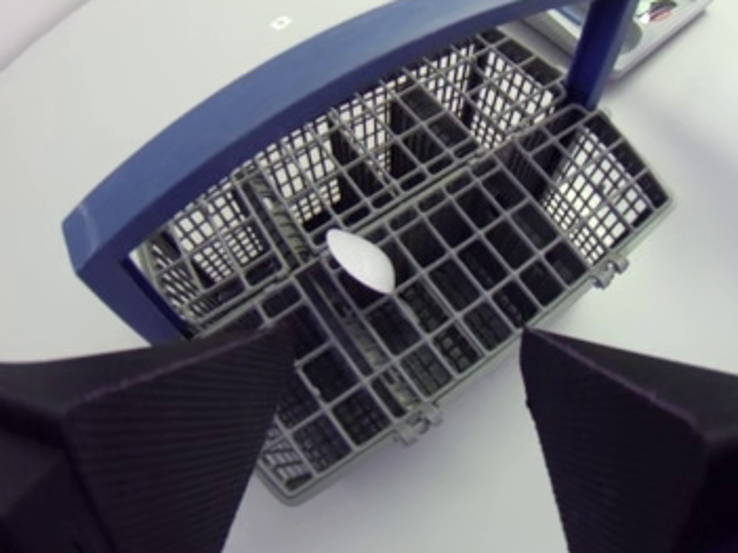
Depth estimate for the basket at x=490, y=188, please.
203 mm
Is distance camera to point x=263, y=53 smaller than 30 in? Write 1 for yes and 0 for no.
1
